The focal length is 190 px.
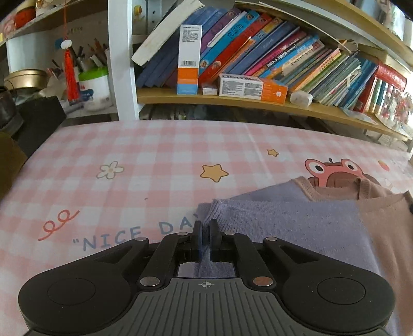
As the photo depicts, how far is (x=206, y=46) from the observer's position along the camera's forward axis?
1.117 ft

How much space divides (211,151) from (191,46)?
0.206m

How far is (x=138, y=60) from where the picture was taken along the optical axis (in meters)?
0.268

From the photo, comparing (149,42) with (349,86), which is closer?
(149,42)

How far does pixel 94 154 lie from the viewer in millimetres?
268

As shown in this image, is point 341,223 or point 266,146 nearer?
point 341,223

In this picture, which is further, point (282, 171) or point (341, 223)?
point (282, 171)

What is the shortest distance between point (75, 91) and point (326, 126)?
72.9cm

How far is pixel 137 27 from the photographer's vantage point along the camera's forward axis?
0.366 metres

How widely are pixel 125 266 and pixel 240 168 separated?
0.213 metres

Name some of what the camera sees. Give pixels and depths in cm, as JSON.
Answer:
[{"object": "wooden shelf", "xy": [232, 101], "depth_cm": 36.5}, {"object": "neckline", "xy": [335, 194], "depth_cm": 21.9}, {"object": "pink checked table cover", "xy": [160, 165], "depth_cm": 25.4}]

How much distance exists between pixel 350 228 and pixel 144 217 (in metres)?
0.227

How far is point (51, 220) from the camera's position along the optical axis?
17.0 centimetres

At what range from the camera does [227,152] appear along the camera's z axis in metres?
0.287

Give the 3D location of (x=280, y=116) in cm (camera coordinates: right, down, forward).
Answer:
(24.9, -20.9, 59.8)

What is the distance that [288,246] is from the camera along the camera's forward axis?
8.3cm

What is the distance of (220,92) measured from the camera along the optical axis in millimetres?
361

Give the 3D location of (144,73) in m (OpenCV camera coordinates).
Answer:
(-0.141, -0.235, 0.371)
